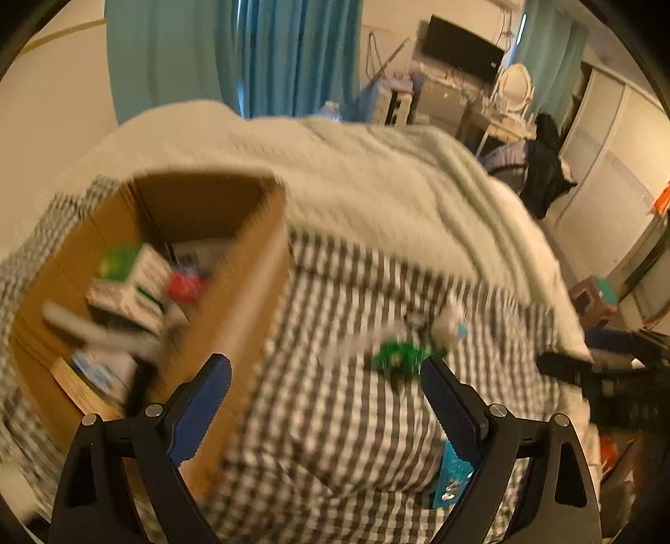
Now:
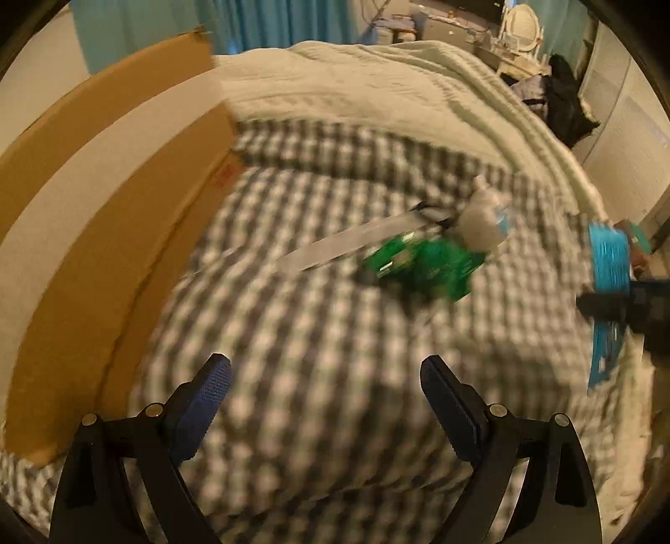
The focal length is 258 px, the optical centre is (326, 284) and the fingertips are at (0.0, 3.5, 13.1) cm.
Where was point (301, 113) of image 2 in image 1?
[327, 226]
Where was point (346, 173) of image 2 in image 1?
[360, 287]
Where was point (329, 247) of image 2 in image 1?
[350, 346]
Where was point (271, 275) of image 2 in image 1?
[316, 366]
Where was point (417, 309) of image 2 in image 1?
[401, 386]
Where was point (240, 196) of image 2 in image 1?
[288, 302]
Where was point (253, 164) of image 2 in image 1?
[293, 271]
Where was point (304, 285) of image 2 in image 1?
[337, 373]
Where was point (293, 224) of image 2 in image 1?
[325, 327]
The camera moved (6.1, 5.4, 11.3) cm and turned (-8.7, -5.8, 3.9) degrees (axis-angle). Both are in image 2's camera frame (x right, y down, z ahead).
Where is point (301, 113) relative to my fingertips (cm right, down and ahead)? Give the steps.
Same point in image 1: (327, 226)
Lens distortion: too large to triangulate
Depth: about 24.2 cm
Right of the camera: about -2.8 cm
Down from the camera: about -19.3 cm
From the fingertips = (right, down, depth) - fingertips = (-2.8, -19.3, 24.2) - (0.0, 3.5, 13.1) = (-2.8, -22.8, 11.1) cm
Would closing now pinch that exact spot? no
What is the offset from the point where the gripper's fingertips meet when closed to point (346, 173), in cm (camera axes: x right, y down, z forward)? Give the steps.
Same point in image 1: (360, 287)
Lens distortion: too large to triangulate
Depth: about 23.7 cm
Right of the camera: about 2.0 cm
Down from the camera: about -11.0 cm
From the fingertips = (right, down, depth) - fingertips = (2.0, -11.0, 23.7) - (0.0, 3.5, 13.1) = (2.0, -14.5, 10.6) cm
Would closing now pinch that exact spot? no
